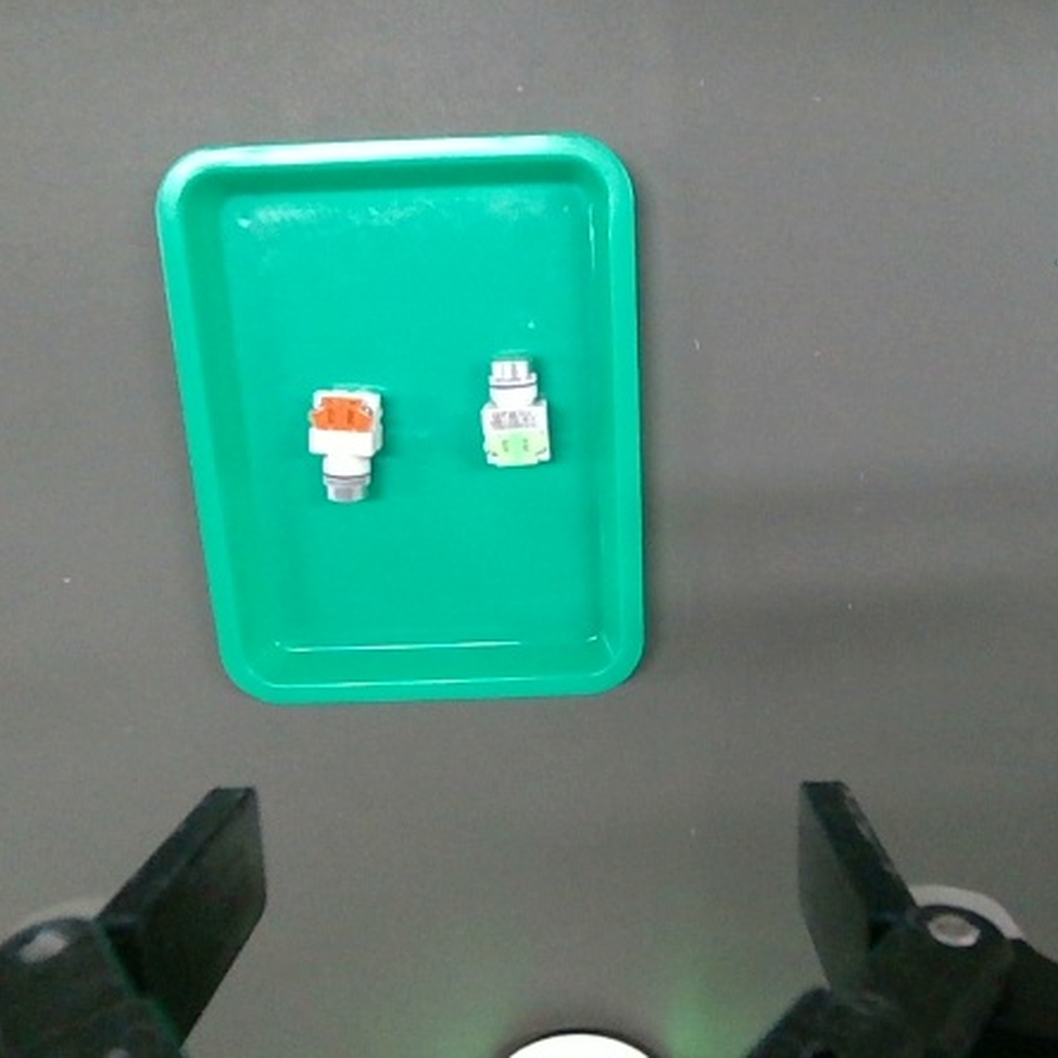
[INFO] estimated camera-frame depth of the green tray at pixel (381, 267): 21.3 inches
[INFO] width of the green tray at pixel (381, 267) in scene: 10.4 inches
